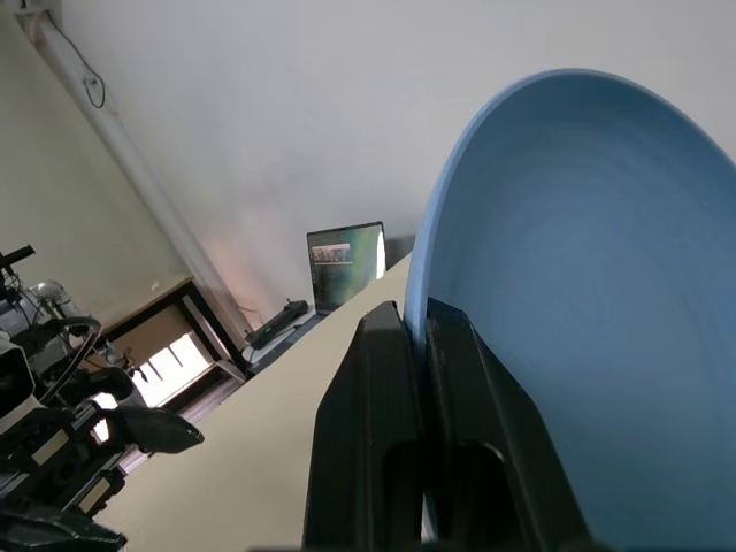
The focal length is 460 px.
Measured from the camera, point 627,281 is 0.158 m away.
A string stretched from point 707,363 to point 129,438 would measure 0.299 m.
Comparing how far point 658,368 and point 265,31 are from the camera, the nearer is point 658,368.
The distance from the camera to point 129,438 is 0.276 m.
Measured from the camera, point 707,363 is 0.162 m away.
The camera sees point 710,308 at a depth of 0.167 m.
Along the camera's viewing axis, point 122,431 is 0.273 m out.
